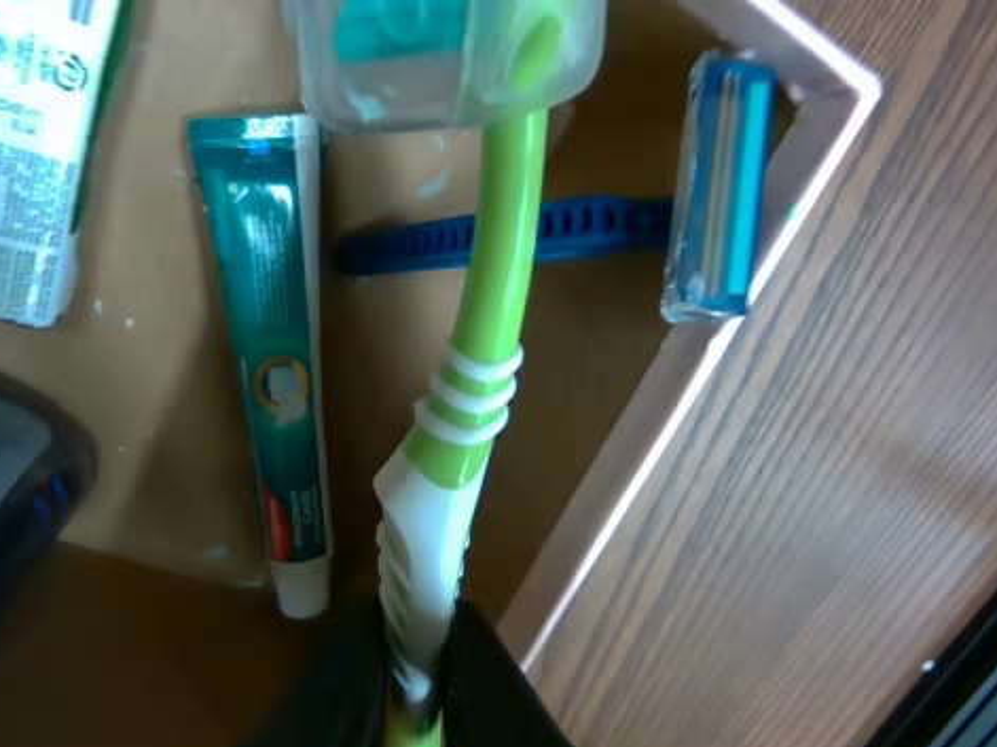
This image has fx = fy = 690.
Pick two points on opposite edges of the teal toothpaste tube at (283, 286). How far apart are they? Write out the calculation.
True size ≈ 12.0 cm
Opposite edges: (252, 117), (332, 541)
Size in pixels = sqrt((332 - 252)^2 + (541 - 117)^2) = 431 px
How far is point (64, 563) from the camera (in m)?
0.205
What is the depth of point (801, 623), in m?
0.292
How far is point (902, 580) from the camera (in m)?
0.296
